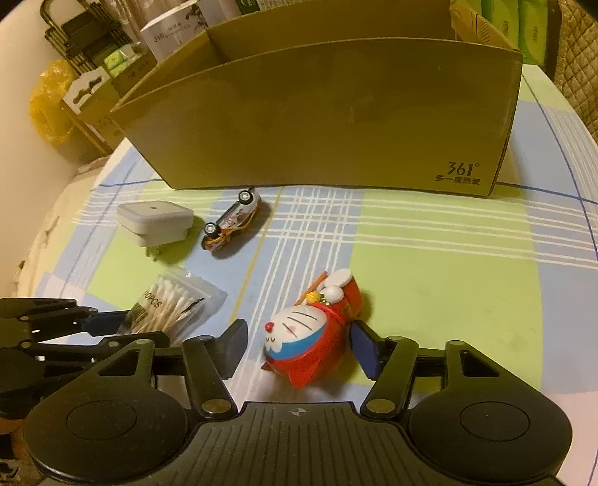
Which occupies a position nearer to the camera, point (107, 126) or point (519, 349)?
point (519, 349)

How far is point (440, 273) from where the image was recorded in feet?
0.57

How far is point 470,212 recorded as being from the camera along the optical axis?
18.7 cm

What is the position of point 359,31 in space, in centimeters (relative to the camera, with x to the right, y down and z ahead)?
(7.4, -27.7, 25.1)

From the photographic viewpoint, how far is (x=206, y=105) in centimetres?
17.8

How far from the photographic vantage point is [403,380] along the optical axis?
0.07m

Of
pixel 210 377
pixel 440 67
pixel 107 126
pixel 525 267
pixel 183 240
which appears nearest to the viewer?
pixel 210 377

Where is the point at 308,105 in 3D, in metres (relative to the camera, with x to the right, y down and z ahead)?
(0.006, -0.100, 0.162)

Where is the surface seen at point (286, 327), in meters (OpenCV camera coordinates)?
(-0.005, 0.031, 0.123)

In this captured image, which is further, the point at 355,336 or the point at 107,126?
the point at 107,126

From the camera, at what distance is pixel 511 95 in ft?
0.35

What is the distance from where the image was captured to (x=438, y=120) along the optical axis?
14.4cm

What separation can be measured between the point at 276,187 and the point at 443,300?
17.3 cm

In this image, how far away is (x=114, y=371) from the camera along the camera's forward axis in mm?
67

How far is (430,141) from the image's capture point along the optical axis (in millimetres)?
161

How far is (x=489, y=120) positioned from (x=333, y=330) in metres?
0.16

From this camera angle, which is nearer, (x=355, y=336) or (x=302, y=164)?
(x=355, y=336)

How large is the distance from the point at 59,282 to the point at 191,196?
0.25m

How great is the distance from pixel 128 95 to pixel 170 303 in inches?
8.47

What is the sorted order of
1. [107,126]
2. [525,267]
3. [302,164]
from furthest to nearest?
[107,126] > [302,164] > [525,267]

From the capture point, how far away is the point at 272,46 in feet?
0.97

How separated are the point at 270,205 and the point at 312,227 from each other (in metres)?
0.05

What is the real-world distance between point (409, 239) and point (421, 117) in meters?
0.09
